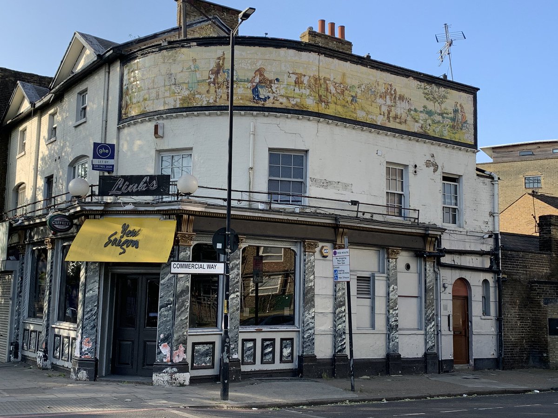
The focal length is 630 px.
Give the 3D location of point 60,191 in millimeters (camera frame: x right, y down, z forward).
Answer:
(-7279, -597, 20891)

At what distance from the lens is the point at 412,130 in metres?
19.5

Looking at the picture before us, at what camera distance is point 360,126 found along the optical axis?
1839 centimetres

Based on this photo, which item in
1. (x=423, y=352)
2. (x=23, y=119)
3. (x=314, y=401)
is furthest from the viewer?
(x=23, y=119)

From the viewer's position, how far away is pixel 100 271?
1611 cm

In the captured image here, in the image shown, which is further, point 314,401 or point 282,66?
point 282,66

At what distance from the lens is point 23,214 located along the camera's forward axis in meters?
21.8

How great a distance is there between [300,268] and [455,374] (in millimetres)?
6109

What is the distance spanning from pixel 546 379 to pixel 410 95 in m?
9.44

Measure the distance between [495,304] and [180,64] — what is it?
12698 mm

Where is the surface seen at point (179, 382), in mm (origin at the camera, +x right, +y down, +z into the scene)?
(-2337, 4078, 14750)

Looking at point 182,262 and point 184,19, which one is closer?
point 182,262

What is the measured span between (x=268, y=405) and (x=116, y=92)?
10305mm

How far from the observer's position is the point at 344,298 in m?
17.4

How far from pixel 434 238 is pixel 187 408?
10044 mm

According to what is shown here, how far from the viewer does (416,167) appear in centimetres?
1948

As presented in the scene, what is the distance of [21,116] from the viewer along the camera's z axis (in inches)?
973

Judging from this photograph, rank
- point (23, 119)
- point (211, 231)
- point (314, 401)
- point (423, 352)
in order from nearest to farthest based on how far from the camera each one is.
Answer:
point (314, 401) → point (211, 231) → point (423, 352) → point (23, 119)

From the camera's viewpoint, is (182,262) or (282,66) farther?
(282,66)

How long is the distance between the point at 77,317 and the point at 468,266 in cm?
1197

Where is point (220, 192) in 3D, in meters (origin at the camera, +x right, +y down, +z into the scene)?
(-1.54, -0.45, 16.45)

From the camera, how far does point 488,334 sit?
803 inches

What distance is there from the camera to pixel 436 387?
629 inches
